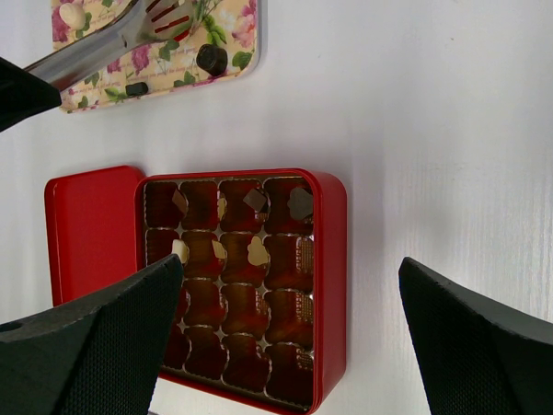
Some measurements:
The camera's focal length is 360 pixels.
Suppose the dark brown gridded insert stays put and the lid gets nudged away from it. Seen from the camera, does the lid slide right or left?
A. left
B. right
Answer: A.
Which way should I push the dark brown gridded insert to get it closer to the lid: right or left, from the camera's view?
A. left
B. right
Answer: A.
